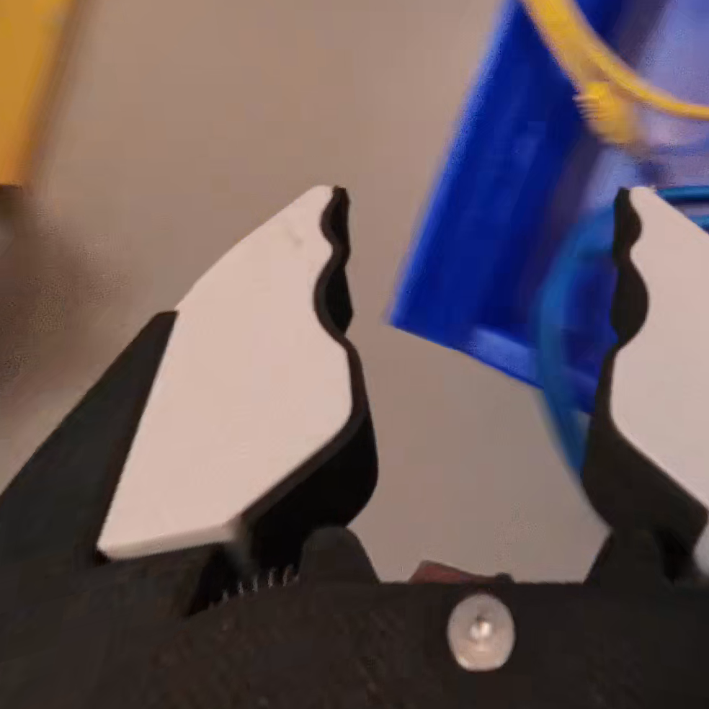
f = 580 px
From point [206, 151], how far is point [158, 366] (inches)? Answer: roughly 12.9 in
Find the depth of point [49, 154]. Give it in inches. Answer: roughly 18.1 in
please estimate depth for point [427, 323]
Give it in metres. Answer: roughly 0.222 m
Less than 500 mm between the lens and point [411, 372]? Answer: yes
